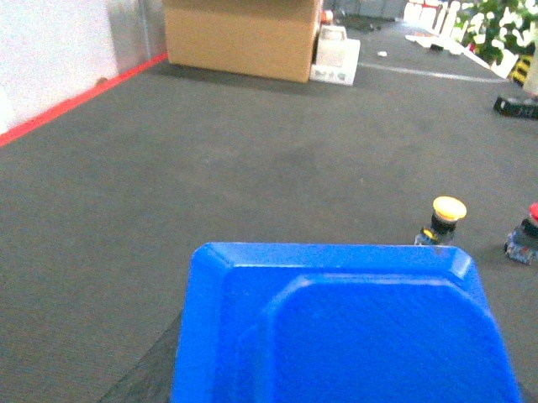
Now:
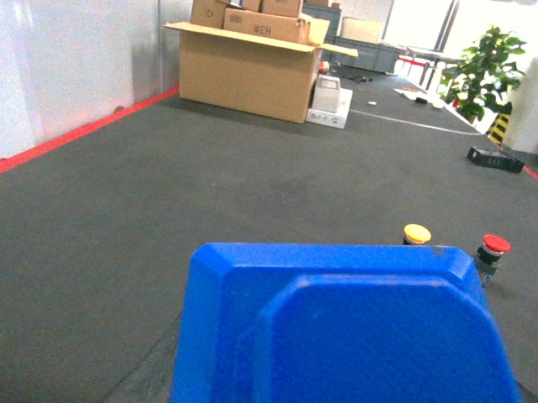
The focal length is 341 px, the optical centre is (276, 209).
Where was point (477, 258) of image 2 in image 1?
[520, 232]
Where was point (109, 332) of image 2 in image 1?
[85, 356]
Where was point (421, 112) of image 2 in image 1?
[437, 61]
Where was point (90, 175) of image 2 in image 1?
[68, 161]
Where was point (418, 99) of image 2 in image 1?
[433, 46]
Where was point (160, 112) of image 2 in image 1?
[147, 82]
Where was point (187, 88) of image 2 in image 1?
[175, 52]
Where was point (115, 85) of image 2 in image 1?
[94, 54]
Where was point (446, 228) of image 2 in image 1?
[479, 196]
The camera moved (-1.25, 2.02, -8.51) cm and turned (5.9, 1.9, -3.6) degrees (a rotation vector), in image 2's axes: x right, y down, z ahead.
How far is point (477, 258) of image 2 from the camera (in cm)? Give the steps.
In image 1: (520, 232)
Lens distortion: small
Corrected for the turn = (520, 232) rotated by (-5.9, -1.9, 3.6) degrees = (504, 282)
Parallax in x = 504 − 477 = 27 px
Pixels from centre = 504 − 276 = 228 px
Depth = (focal length × move right − pixels from centre × move ahead) ÷ parallax = (341 × (-1.25) − 228 × (-8.51)) ÷ 27 = (-426.25 − (-1940.28)) ÷ 27 = 1514.03 ÷ 27 = 56.1 cm
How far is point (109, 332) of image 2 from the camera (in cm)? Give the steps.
In image 1: (85, 356)
Lens distortion: small
Corrected for the turn = (85, 356) rotated by (-5.9, -1.9, 3.6) degrees = (49, 389)
Parallax in x = 49 − 109 = -60 px
Pixels from centre = 49 − 276 = -227 px
Depth = (focal length × move right − pixels from centre × move ahead) ÷ parallax = (341 × (-1.25) − (-227) × (-8.51)) ÷ (-60) = (-426.25 − 1931.77) ÷ (-60) = -2358.02 ÷ (-60) = 39.3 cm
